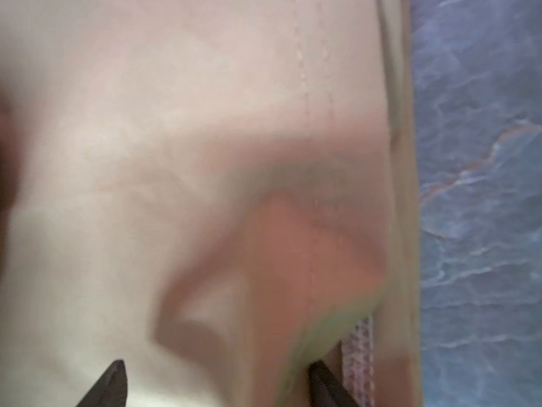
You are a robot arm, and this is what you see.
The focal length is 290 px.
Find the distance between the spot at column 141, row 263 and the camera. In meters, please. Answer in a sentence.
Measured from the camera, the spot at column 141, row 263 is 0.094 m away.

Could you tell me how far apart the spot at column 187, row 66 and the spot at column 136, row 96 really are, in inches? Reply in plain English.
Straight-line distance, the spot at column 187, row 66 to the spot at column 136, row 96: 0.7 in.

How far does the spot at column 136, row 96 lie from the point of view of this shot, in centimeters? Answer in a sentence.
Relative to the camera, the spot at column 136, row 96 sits at a depth of 8.7 cm.

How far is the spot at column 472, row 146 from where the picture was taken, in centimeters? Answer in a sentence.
The camera is separated from the spot at column 472, row 146 by 10.0 cm.

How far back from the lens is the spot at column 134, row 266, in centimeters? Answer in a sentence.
From where the picture was taken, the spot at column 134, row 266 is about 9.4 cm away.

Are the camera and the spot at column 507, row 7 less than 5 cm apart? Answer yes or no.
no

